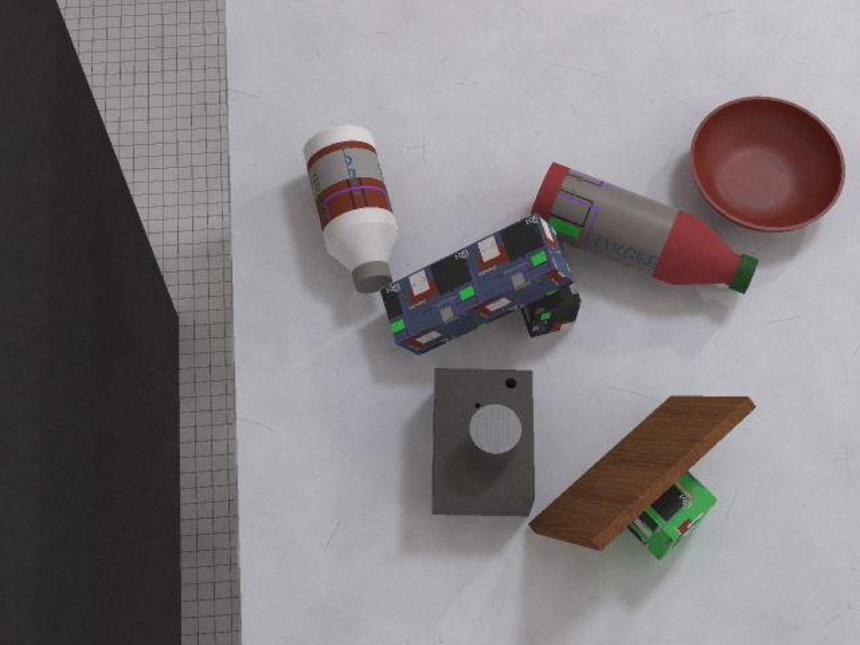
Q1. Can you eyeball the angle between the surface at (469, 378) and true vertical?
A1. ~90°

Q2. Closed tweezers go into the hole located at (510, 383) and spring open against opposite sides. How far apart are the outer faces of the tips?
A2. ~9 mm

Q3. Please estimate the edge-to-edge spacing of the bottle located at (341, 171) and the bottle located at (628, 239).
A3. ~105 mm

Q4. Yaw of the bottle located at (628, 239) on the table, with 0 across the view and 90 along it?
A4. ~24°

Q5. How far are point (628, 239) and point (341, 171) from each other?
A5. ~233 mm

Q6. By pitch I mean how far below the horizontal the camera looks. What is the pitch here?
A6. ~66°

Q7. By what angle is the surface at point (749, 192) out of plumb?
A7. ~90°

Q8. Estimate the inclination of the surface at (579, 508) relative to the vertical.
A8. ~27°

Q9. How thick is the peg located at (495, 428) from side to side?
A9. ~37 mm

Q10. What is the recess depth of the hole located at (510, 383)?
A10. ~13 mm

